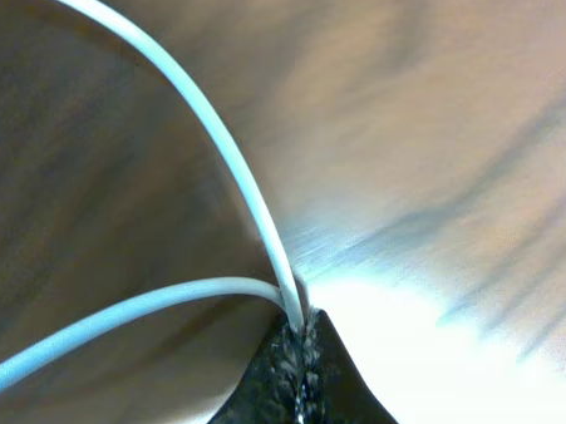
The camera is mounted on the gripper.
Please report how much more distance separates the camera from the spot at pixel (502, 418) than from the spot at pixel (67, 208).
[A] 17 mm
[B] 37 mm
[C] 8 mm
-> [B]
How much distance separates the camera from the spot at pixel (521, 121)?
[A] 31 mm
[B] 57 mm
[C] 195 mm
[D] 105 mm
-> [D]
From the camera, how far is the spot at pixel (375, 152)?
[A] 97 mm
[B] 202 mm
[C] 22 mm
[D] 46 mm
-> [A]
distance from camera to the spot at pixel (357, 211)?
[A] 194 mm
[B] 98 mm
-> [B]
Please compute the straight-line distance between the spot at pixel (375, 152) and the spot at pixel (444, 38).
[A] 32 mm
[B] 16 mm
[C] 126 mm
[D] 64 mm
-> [A]
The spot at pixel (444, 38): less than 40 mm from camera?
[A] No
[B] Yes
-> [A]
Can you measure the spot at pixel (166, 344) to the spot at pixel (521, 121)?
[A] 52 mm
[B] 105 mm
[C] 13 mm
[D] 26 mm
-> [B]
